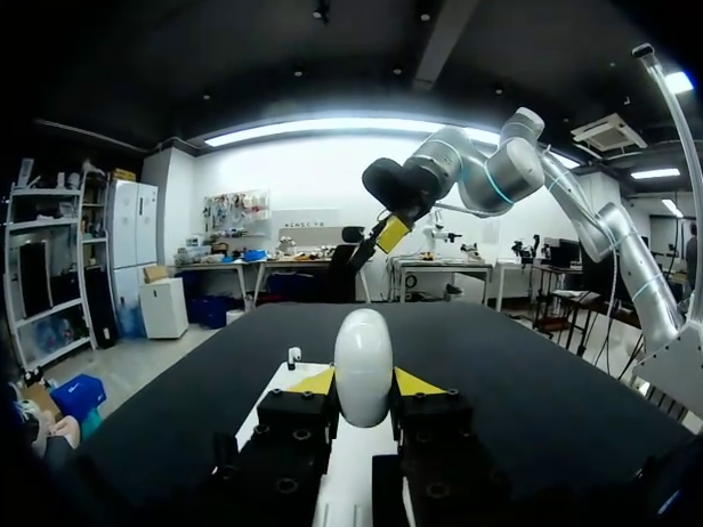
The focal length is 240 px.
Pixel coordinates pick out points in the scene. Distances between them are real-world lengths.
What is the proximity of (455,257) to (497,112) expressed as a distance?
88.36 inches

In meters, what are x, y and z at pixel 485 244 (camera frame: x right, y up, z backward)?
(1.627, 0.252, -2.615)

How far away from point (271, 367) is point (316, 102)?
3278mm

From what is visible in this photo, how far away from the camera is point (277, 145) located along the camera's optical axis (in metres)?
3.092

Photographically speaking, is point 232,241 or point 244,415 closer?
point 244,415

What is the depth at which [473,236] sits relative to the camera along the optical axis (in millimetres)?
2883

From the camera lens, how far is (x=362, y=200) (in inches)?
120.34

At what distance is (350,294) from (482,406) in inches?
82.32

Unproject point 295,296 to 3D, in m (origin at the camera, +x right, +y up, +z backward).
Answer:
(-0.584, -0.329, -2.422)

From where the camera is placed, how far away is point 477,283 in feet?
9.550

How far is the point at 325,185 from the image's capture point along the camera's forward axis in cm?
307.7

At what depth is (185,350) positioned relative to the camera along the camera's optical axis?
71.24 inches

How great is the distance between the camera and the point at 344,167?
3.056 metres

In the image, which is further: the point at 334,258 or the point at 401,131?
the point at 401,131

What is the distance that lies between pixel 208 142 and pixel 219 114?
434 mm

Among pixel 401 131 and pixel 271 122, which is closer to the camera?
pixel 271 122

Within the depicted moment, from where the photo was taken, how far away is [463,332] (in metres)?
0.451
